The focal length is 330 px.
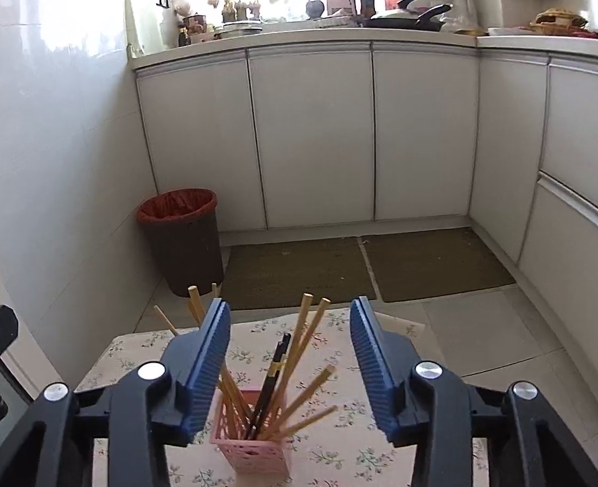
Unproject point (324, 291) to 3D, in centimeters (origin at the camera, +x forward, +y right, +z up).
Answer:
(104.4, 7.9, -15.1)

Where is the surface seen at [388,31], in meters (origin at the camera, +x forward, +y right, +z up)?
(0.879, 0.290, 0.666)

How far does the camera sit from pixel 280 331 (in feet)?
1.757

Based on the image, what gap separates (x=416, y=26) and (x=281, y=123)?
617 millimetres

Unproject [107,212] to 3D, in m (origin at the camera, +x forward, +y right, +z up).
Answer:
(0.827, -0.535, 0.080)

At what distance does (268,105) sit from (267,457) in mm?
980

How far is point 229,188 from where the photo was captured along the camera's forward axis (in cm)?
116.3

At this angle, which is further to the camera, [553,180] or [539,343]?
[539,343]

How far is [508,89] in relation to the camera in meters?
0.802

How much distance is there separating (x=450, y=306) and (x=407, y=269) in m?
0.224

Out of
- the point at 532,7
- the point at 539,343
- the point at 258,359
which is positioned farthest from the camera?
the point at 532,7

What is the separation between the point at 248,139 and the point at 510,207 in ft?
2.936

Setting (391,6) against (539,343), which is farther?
(391,6)

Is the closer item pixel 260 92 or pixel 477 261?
pixel 260 92

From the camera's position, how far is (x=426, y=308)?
36.67 inches

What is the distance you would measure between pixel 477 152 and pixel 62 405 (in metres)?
1.310

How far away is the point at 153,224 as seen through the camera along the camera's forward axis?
0.910 metres

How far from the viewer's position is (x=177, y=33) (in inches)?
49.62

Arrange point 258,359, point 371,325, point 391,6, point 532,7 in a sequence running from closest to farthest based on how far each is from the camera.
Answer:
point 371,325 → point 258,359 → point 532,7 → point 391,6

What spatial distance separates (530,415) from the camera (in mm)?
60

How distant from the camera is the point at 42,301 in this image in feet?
1.760

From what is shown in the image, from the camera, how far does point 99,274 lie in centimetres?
76.9

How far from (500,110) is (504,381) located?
2.655 ft
